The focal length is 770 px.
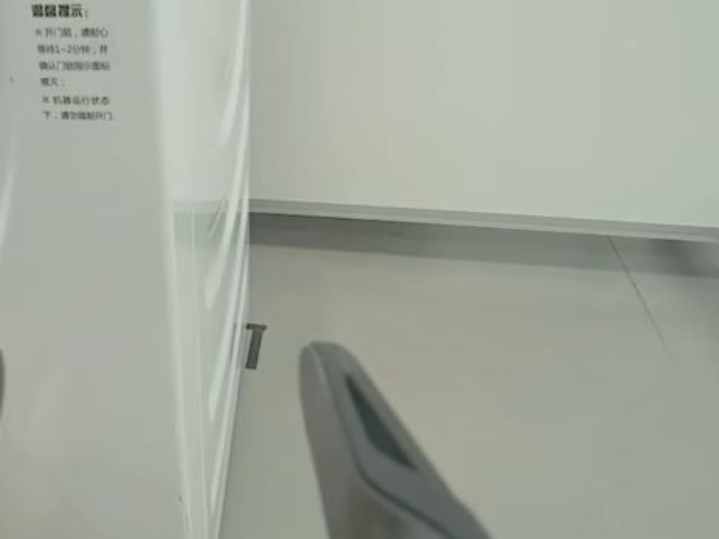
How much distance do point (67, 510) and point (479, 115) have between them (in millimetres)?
645

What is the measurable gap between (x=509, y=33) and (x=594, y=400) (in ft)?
1.215

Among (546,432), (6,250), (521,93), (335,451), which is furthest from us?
(521,93)

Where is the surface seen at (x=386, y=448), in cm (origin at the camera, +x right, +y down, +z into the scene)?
(0.3, 2.0, 9.2)

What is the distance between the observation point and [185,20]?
28.4 cm

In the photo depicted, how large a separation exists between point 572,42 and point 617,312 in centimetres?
30.1

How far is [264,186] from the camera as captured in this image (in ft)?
3.068

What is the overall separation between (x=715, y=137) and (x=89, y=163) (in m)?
0.790

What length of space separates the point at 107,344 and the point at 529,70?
2.126 ft

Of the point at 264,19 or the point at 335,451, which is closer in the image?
the point at 335,451

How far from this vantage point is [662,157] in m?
0.939

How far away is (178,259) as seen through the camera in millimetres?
323

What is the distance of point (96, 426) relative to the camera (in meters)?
0.365

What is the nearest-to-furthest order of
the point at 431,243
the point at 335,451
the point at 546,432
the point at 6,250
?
the point at 335,451 → the point at 6,250 → the point at 546,432 → the point at 431,243

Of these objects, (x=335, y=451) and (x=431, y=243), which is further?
(x=431, y=243)

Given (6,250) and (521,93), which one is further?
(521,93)

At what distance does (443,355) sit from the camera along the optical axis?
859mm

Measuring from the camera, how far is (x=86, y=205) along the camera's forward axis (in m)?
0.295

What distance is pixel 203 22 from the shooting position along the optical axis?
1.102 feet

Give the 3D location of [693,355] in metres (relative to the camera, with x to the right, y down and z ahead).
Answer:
(0.326, 0.089, 0.911)

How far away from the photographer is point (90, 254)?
1.015 ft

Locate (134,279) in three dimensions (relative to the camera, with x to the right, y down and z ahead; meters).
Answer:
(-0.094, 0.004, 0.317)

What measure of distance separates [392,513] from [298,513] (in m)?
0.601
